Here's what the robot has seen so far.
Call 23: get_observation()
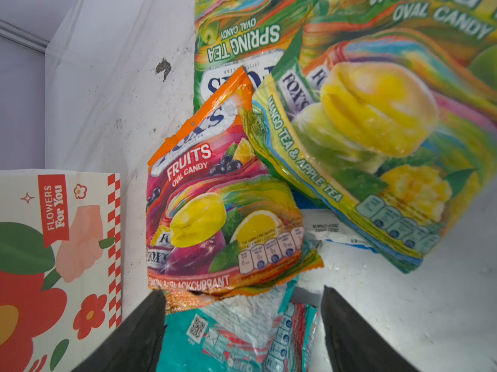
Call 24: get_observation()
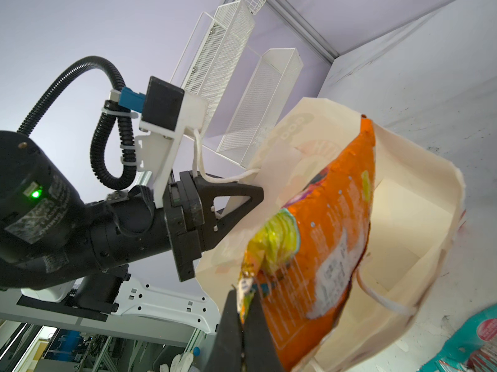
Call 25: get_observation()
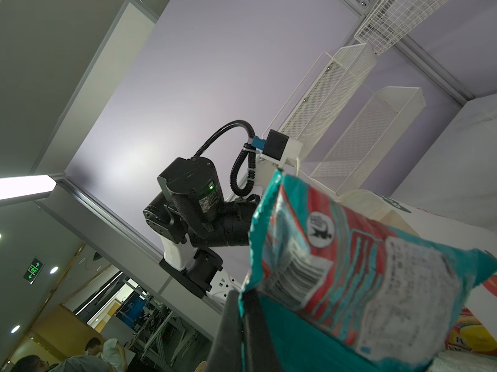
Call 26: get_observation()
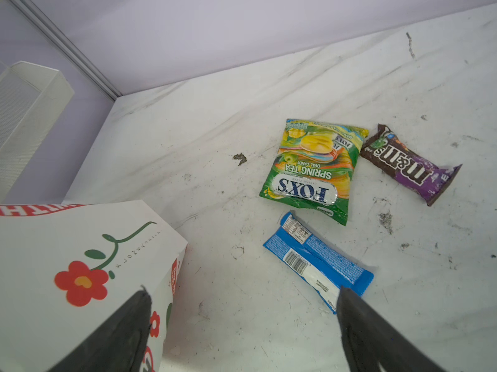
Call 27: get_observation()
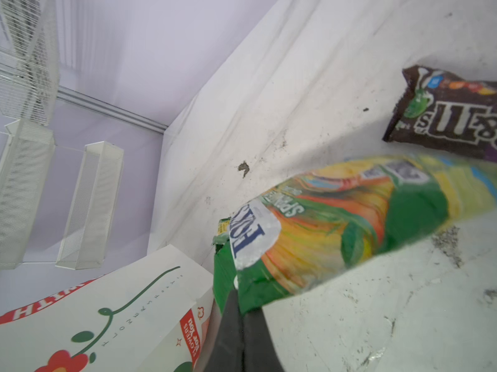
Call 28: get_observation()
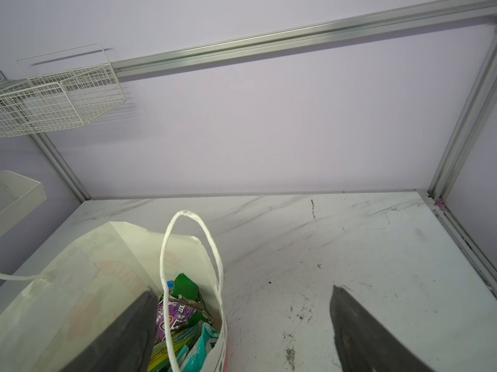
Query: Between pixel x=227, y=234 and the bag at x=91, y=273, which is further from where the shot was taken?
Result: pixel x=227, y=234
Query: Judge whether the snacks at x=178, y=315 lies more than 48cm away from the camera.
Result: no
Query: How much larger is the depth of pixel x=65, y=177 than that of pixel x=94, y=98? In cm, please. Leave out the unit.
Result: 19
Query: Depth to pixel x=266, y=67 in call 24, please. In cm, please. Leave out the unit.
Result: 65
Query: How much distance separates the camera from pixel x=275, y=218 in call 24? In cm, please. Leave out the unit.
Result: 9
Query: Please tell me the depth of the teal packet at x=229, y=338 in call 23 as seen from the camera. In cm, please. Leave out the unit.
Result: 13
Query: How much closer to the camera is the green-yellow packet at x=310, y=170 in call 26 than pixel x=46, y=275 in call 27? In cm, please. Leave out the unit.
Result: 24
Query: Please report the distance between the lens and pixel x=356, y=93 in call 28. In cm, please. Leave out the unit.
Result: 48
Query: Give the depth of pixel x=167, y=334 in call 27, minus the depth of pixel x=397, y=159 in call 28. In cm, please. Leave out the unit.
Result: -31
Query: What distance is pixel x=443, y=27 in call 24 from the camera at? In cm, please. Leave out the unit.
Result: 42
